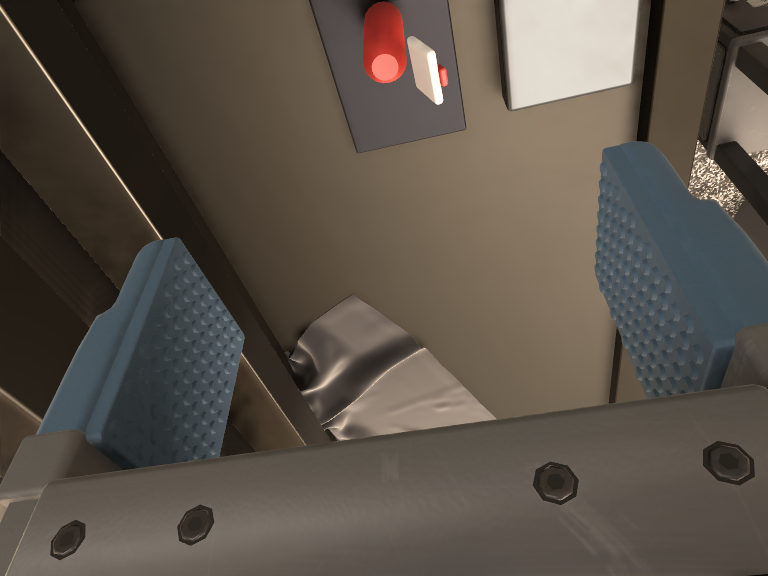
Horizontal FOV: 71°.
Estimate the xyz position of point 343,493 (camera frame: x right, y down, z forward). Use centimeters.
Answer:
(-0.5, 2.5, 6.4)

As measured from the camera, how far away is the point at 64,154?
0.33m

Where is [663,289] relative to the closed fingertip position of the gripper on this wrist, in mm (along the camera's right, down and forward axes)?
(43, 8, -43)

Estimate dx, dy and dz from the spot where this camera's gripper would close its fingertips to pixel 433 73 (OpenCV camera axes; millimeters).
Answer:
(23, -106, 154)

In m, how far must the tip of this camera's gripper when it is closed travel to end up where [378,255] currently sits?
0.40

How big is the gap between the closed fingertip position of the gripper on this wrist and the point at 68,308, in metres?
0.23

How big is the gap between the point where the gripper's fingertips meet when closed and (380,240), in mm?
386

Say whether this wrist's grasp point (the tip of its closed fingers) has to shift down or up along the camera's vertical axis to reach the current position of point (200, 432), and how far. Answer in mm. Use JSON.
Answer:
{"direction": "down", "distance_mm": 40}

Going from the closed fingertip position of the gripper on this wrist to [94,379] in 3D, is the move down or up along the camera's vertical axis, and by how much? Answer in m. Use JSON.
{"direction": "down", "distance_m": 0.024}

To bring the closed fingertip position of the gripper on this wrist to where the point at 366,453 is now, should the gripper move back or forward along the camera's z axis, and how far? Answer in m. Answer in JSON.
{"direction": "back", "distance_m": 0.064}

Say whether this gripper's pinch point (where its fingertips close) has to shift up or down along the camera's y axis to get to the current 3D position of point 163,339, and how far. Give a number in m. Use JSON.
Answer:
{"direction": "down", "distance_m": 0.019}

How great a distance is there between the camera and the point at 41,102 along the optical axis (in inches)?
12.13

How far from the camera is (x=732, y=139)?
0.74 meters

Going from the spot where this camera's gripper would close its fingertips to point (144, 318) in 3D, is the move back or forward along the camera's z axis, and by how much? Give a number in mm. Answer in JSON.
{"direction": "back", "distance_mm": 24}

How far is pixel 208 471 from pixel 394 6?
35.4 cm

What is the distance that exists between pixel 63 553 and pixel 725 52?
0.83 meters

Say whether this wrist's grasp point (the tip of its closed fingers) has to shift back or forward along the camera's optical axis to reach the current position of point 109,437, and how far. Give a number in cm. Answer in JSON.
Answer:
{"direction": "back", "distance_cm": 4.0}

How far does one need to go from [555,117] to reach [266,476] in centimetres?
42.1

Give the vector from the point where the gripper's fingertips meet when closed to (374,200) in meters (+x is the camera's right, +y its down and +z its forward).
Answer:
(-0.011, -0.071, 0.351)

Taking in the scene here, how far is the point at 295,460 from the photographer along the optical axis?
0.226 feet
